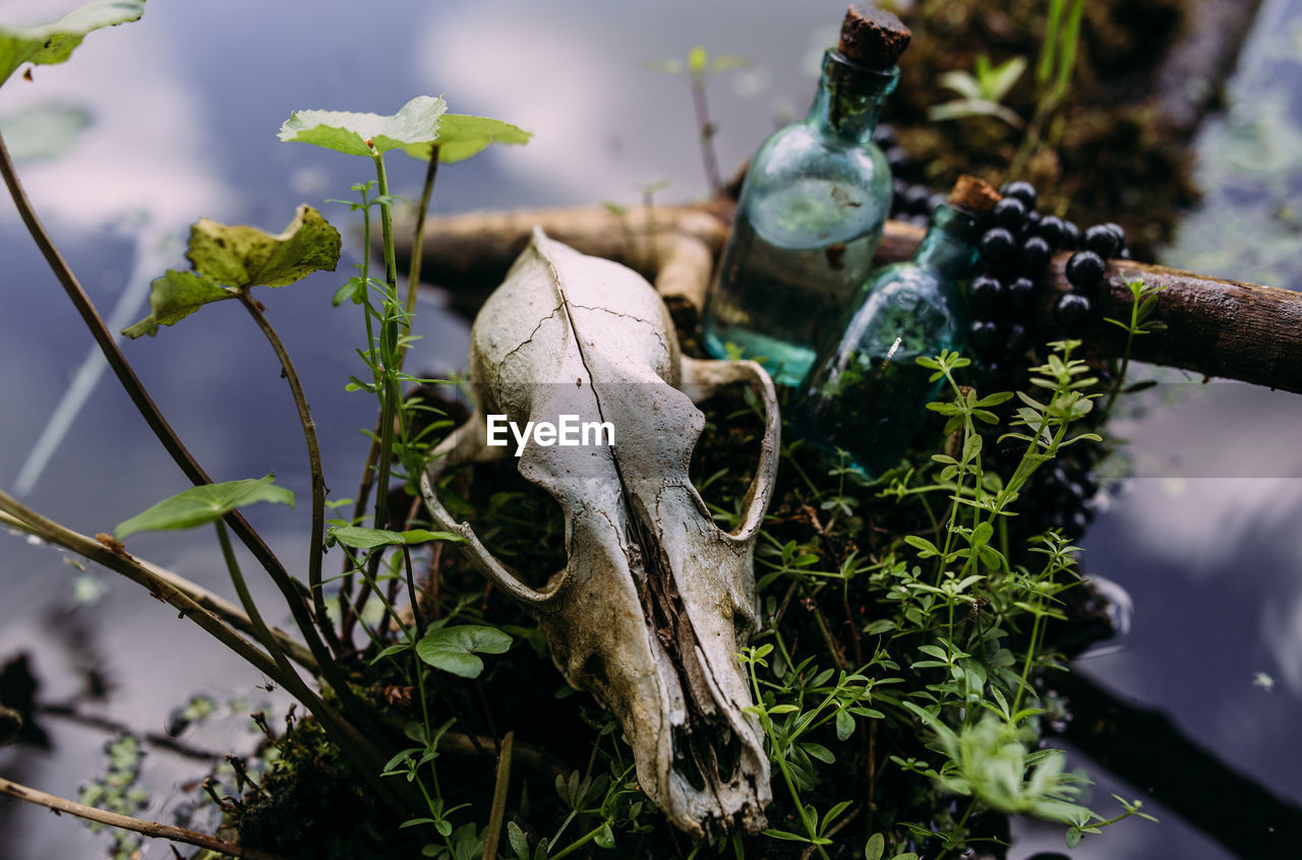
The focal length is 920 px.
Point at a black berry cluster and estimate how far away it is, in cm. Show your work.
Position in the image: (1017, 335)
Endpoints: (1027, 182), (1046, 529)
Span in the image = √((1046 - 1027)² + (529 - 182)²) = 348 px
Actual span ≈ 11.5 cm
Distance from the camera = focal length · actual span / span in the image = 920 · 11.5 / 348 = 30.4 cm
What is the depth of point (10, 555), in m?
0.330
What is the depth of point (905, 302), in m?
0.300
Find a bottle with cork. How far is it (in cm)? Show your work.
Position in the image: (893, 340)
Endpoints: (836, 449), (982, 184)
Span in the image = √((982 - 836)² + (449 - 184)²) = 303 px
Actual span ≈ 9.9 cm
Distance from the camera = focal length · actual span / span in the image = 920 · 9.9 / 303 = 30.1 cm
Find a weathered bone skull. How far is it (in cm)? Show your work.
Position in the image: (631, 519)
Endpoints: (537, 233), (724, 826)
Span in the image = √((724 - 537)² + (826 - 233)²) = 622 px
Actual span ≈ 16.2 cm
Distance from the camera = focal length · actual span / span in the image = 920 · 16.2 / 622 = 24.0 cm
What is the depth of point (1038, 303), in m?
0.308
